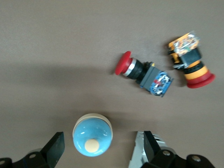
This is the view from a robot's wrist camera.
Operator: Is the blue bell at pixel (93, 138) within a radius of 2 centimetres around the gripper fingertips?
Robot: No
